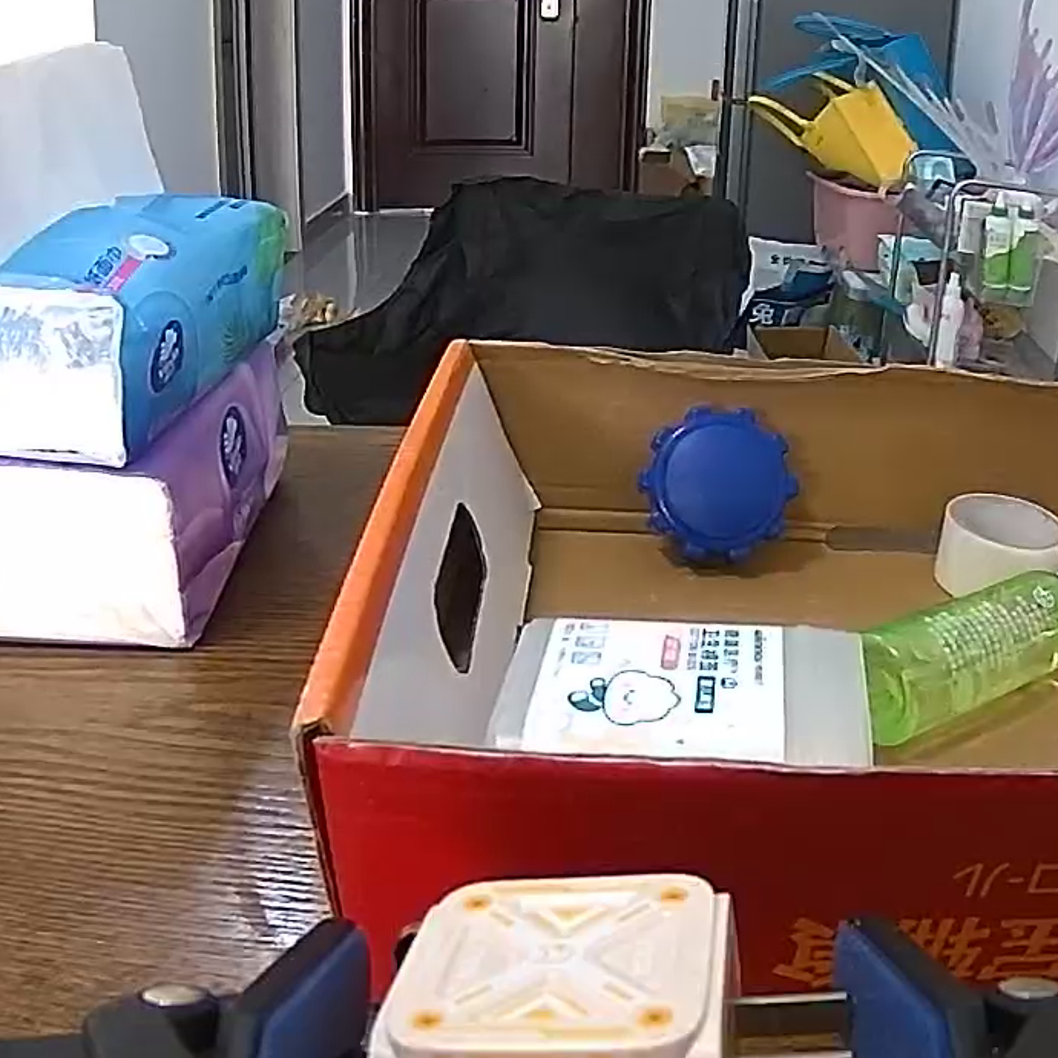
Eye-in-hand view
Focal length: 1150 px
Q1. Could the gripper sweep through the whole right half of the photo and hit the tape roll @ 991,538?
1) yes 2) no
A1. 1)

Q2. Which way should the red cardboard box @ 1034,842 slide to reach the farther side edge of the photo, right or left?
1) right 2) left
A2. 2)

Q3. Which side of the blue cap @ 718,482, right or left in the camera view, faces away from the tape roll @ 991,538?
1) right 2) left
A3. 2)

